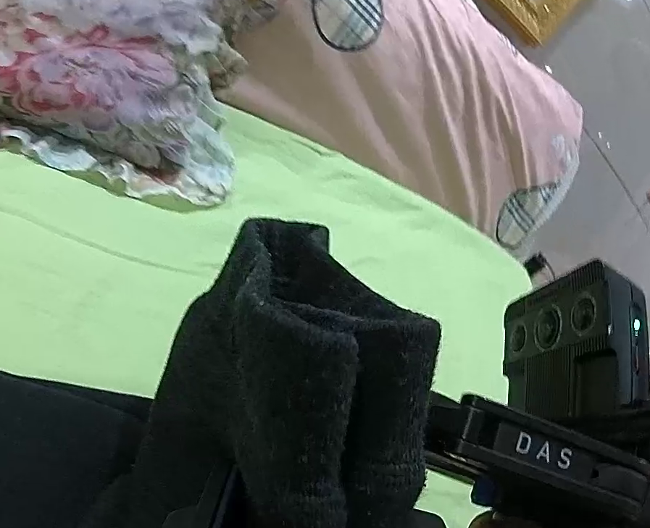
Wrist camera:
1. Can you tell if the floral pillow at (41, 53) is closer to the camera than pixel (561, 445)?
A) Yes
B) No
B)
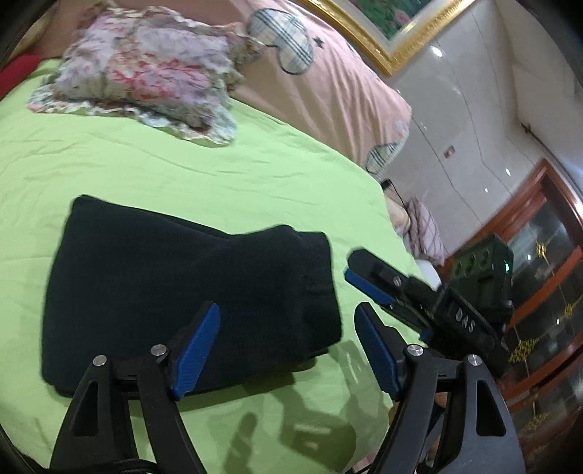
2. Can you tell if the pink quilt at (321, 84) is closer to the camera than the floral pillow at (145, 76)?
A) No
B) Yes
A)
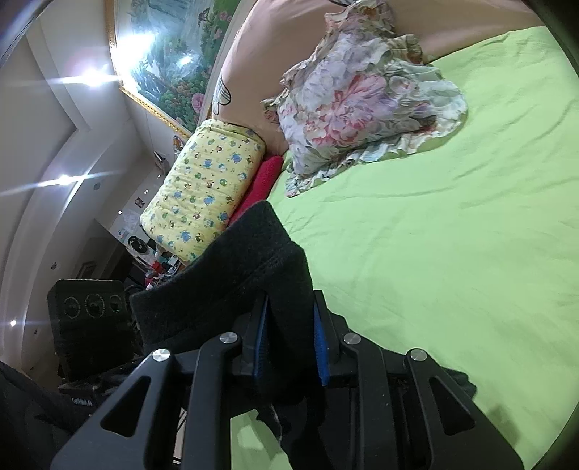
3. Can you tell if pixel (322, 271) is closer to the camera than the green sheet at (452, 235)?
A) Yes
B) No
B)
